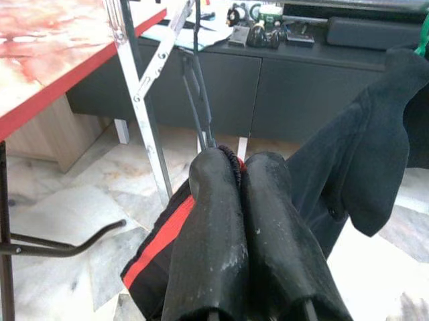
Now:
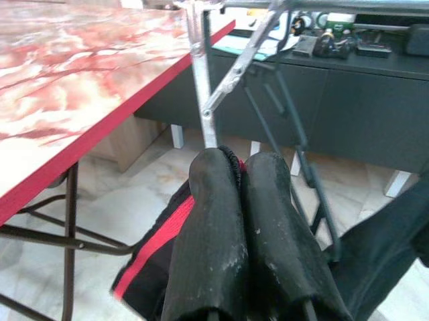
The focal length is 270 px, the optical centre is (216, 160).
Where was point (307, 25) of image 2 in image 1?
[241, 16]
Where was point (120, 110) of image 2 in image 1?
[39, 97]
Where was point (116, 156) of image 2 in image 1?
[55, 156]
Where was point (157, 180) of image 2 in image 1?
[104, 178]
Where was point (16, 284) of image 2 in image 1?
out of view
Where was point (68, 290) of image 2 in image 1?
[7, 301]
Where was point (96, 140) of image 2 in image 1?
[13, 126]
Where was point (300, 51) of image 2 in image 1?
[235, 41]
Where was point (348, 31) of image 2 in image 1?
[279, 23]
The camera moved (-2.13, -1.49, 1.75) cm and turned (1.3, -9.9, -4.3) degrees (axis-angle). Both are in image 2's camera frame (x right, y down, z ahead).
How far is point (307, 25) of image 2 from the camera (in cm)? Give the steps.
Match in image 1: (241, 16)
Lens distortion: small
Without the rotation = (241, 16) rotated by (-1.3, 9.9, 4.3) degrees = (300, 23)
Disparity in x = 300 - 307 = -7 px, too small to triangulate
Depth by eye ≈ 93.1 cm
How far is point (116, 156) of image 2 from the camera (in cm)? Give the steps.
Match in image 1: (55, 156)
Lens distortion: small
Without the rotation = (55, 156) rotated by (-1.3, 9.9, 4.3) degrees = (113, 153)
Disparity in x = 113 - 116 = -3 px, too small to triangulate
Depth by eye ≈ 106.2 cm
